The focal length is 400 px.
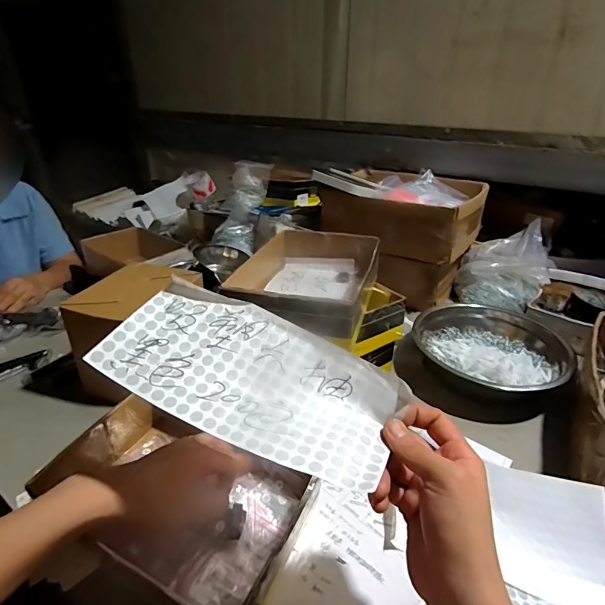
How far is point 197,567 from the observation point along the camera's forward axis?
383 mm

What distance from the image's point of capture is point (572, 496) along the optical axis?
16.58 inches

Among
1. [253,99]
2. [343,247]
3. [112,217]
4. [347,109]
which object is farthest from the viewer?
[112,217]

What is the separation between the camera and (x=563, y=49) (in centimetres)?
73.8

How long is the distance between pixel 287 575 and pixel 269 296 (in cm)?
29.2

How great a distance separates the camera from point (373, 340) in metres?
0.609

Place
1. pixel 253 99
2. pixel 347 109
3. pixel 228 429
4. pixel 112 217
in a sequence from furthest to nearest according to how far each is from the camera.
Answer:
pixel 112 217 > pixel 253 99 > pixel 347 109 > pixel 228 429

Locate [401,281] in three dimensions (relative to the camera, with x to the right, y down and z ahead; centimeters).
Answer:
(21.4, -4.5, 85.8)

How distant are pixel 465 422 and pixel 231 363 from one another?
0.409 meters

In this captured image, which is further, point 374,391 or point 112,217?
point 112,217

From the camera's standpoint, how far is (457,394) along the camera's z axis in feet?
2.250

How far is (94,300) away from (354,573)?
0.505 m

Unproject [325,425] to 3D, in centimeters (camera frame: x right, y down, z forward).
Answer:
(1.8, 9.7, 31.3)

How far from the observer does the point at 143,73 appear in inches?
54.57

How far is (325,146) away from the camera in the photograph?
1.112 metres

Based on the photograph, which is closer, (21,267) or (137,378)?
(137,378)

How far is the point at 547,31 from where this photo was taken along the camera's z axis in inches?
29.07

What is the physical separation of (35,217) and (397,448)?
1.094 metres

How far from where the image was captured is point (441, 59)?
861mm

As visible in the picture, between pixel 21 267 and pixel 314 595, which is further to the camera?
pixel 21 267

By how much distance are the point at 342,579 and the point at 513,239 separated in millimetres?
761

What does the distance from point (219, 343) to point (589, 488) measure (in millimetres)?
423

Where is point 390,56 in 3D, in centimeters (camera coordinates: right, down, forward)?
(20.3, -56.8, 91.9)
